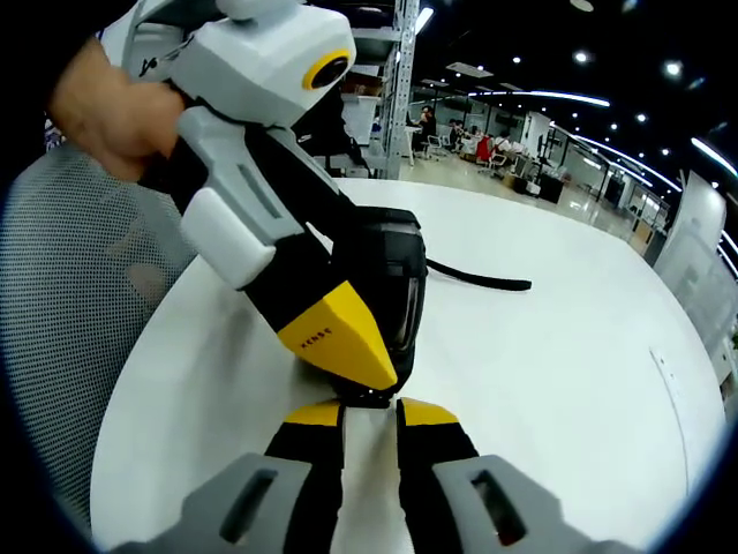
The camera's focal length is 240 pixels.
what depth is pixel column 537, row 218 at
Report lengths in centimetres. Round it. 43 centimetres
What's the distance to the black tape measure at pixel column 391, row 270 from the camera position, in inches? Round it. 4 inches
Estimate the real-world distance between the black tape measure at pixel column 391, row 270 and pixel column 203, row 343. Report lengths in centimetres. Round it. 15 centimetres
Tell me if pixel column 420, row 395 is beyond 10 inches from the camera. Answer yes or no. No
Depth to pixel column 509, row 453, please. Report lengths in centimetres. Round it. 10 centimetres
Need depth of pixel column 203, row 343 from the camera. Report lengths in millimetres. 143 millimetres
